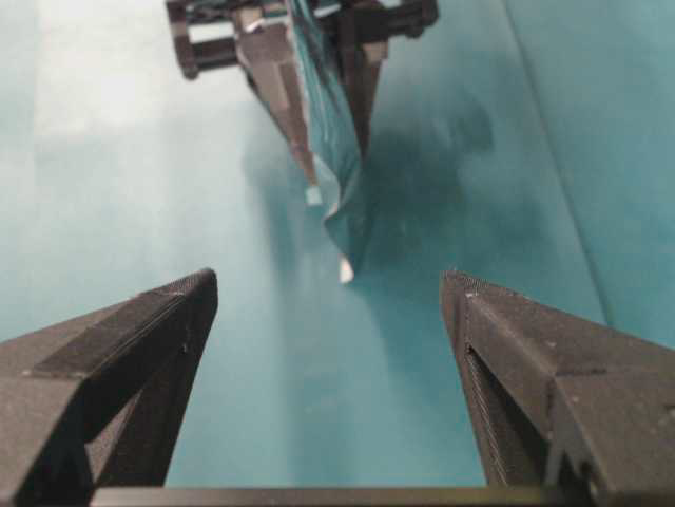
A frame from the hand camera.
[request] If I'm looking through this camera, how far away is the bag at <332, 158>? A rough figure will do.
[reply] about 26 centimetres
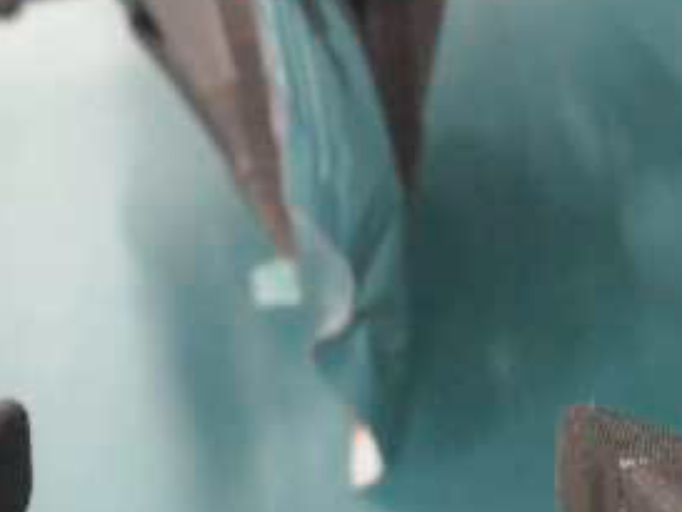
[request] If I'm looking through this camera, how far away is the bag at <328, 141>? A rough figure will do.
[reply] about 26 centimetres
